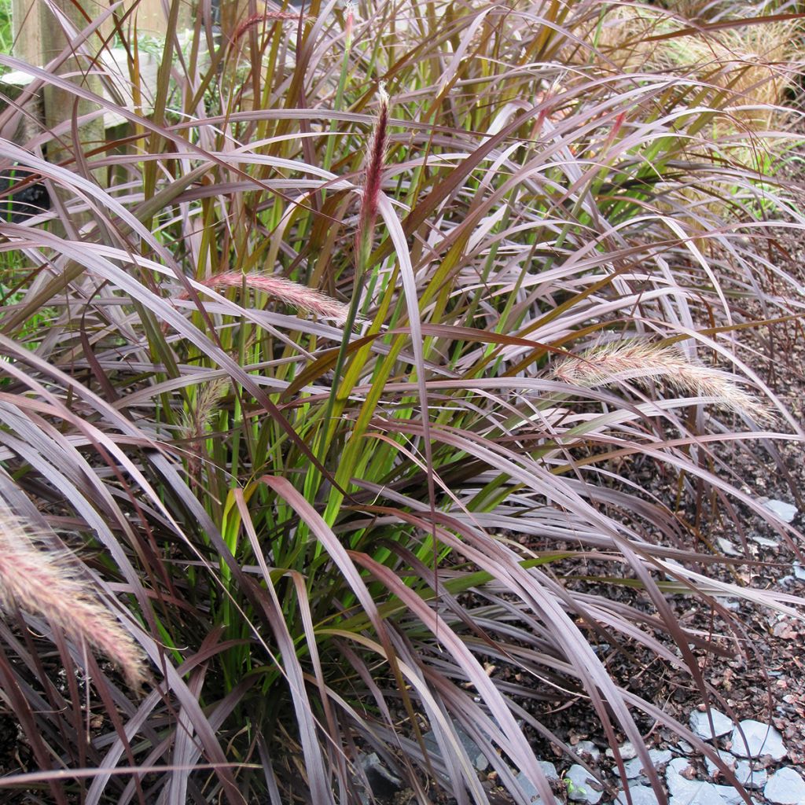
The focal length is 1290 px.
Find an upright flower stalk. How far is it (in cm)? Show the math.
Location: (361, 249)
Endpoints: (322, 459), (383, 89)
Size in the image = √((383 − 322)² + (459 − 89)²) = 375 px
Actual size ≈ 30.0 cm
Depth = focal length × actual size ÷ size in the image = 1290 × 30.0 ÷ 375 = 103.2 cm
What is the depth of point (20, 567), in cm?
86.6
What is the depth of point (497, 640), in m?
1.510
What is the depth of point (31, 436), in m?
1.099
